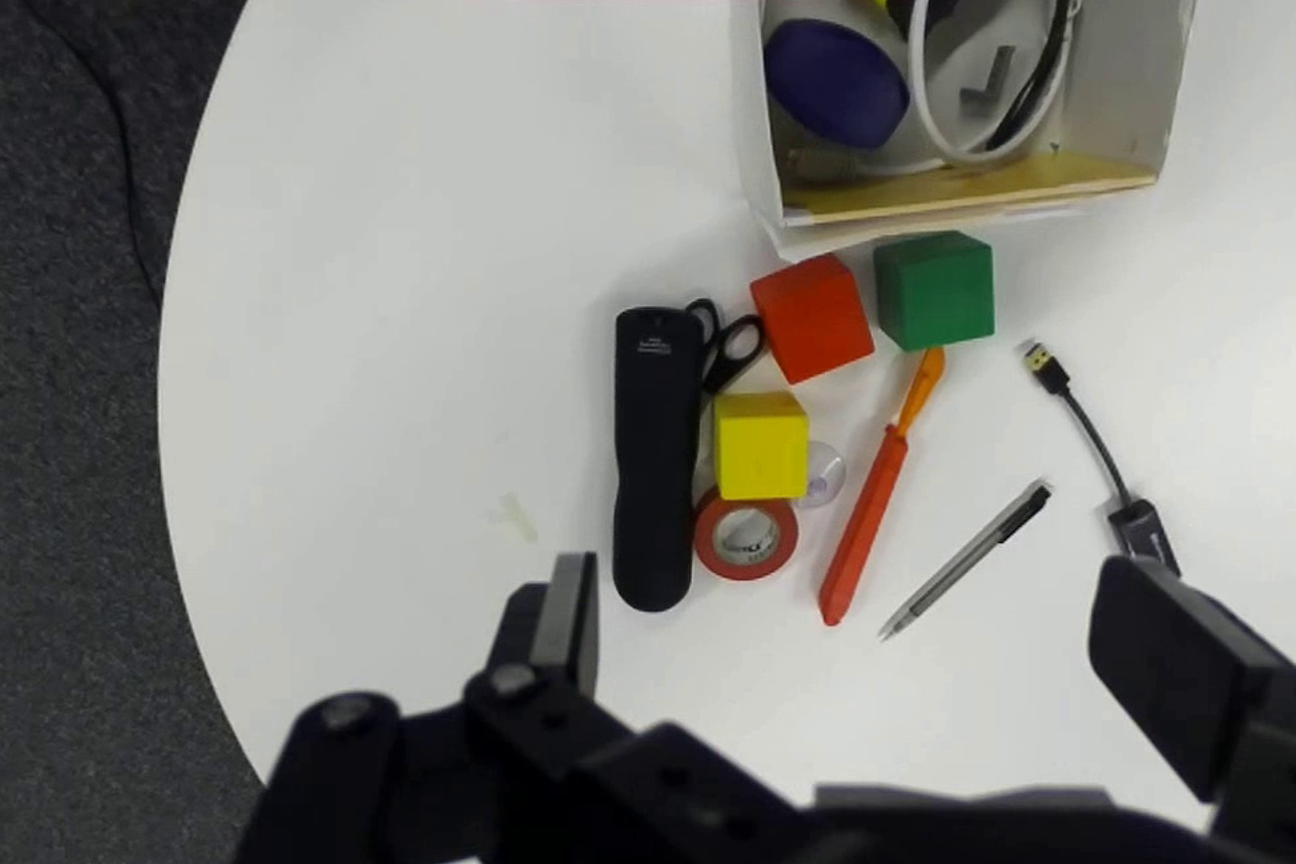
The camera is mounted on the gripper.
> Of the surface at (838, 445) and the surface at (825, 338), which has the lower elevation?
surface at (838, 445)
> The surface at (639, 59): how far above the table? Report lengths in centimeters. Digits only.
0.0
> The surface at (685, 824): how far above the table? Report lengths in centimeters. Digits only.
45.4
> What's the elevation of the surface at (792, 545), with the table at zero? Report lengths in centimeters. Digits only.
1.8
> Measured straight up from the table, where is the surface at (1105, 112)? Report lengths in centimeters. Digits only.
4.3
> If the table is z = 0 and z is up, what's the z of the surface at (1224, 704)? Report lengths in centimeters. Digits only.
42.4
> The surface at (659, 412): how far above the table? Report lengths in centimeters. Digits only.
2.8
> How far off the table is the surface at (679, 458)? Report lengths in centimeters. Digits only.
2.5
